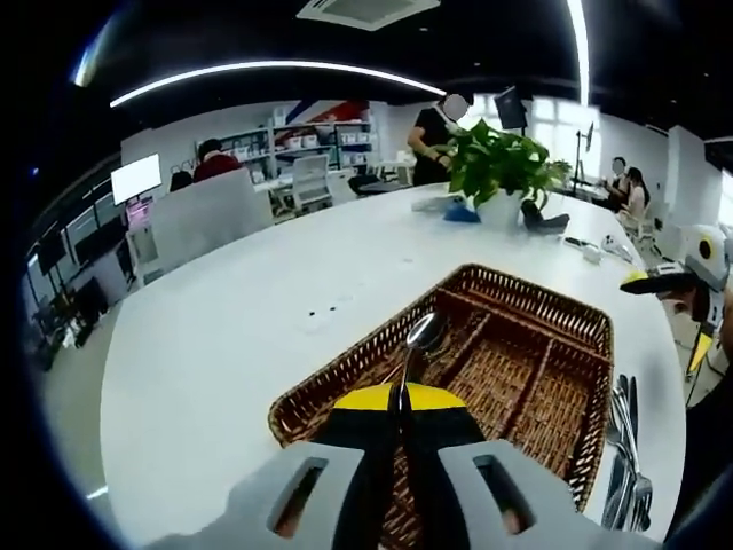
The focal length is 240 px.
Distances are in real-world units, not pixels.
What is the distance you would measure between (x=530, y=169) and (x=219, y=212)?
1031 mm

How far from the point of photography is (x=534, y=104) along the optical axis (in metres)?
3.104

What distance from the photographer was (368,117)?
4363 millimetres

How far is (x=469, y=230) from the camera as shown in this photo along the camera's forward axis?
64.1cm

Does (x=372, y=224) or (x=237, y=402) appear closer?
(x=237, y=402)

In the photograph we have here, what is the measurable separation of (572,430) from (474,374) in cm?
13.2

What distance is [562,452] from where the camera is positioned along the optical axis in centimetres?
13.9

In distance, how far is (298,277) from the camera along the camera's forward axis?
17.92 inches

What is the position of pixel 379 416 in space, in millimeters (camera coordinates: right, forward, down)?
(-4, 79, 49)

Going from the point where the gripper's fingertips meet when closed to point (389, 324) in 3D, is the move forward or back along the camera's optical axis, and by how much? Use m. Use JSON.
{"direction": "forward", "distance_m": 0.133}

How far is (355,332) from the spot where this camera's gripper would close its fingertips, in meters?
0.197

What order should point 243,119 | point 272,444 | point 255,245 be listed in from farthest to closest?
point 243,119, point 255,245, point 272,444

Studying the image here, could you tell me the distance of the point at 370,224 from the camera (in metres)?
0.719

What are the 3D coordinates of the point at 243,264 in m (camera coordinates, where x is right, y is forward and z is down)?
(-0.374, 0.536, -0.046)

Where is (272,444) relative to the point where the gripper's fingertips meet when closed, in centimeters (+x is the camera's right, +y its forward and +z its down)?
(-11.3, 5.2, 10.8)

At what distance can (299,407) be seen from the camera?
0.190 metres

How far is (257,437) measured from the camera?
0.592 ft

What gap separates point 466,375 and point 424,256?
31.2 centimetres

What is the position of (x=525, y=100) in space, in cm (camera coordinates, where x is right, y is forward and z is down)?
(265.1, 317.3, -356.1)

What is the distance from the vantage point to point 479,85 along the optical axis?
322.3 centimetres

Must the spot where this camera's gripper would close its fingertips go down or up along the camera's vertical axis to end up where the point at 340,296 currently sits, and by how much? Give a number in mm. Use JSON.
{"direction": "up", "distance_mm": 27}

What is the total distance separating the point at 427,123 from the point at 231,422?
5.190 feet

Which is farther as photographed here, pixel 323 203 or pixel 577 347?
pixel 323 203

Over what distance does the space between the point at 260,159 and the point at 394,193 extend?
3.508 meters

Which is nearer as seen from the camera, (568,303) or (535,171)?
(568,303)

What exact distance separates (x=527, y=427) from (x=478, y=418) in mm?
53

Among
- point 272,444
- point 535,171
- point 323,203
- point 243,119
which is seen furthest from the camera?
point 243,119
